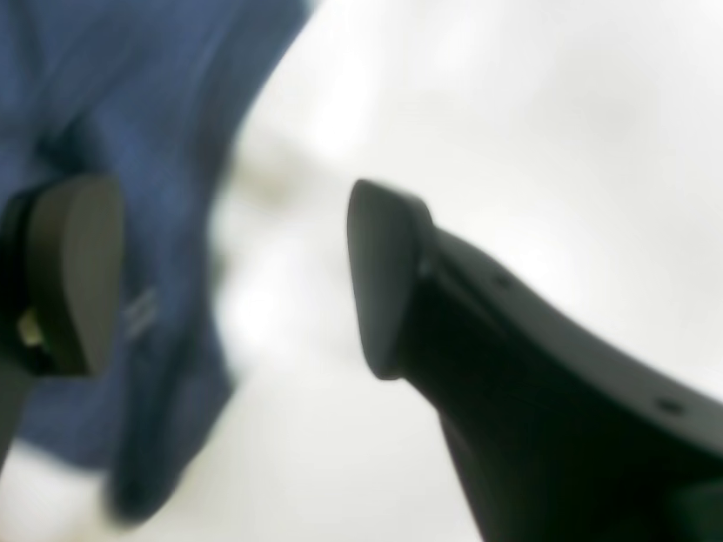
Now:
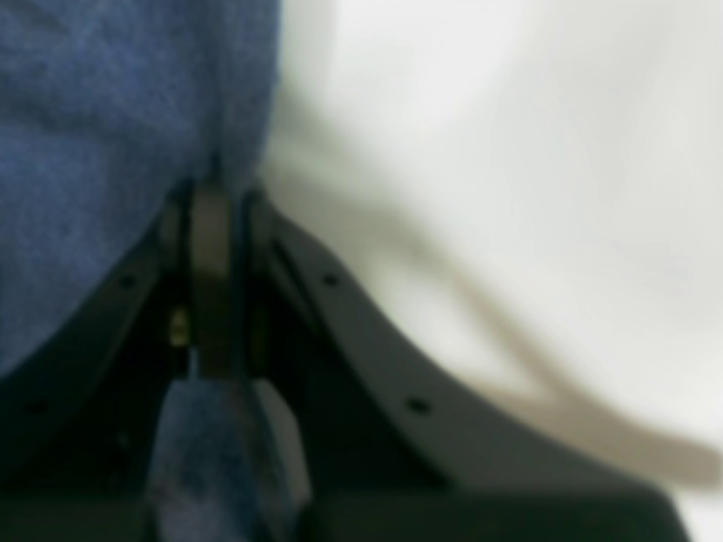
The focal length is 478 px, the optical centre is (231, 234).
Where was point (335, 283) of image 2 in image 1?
on the gripper
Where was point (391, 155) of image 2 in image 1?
out of view
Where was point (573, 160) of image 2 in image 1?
out of view
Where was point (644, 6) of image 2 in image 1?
out of view
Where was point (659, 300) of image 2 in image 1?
out of view
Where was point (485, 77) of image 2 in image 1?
out of view
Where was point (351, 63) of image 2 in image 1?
out of view
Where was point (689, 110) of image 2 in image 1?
out of view
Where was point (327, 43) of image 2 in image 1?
out of view
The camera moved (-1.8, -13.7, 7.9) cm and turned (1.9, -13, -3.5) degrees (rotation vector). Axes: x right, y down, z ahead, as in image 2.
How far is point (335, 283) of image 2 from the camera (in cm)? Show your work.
Same point in image 1: it moves with the camera, so can't triangulate
Depth by eye: about 8.2 cm
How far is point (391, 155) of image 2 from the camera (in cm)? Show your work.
Same point in image 1: out of view, so can't triangulate
Depth by eye: about 12.4 cm
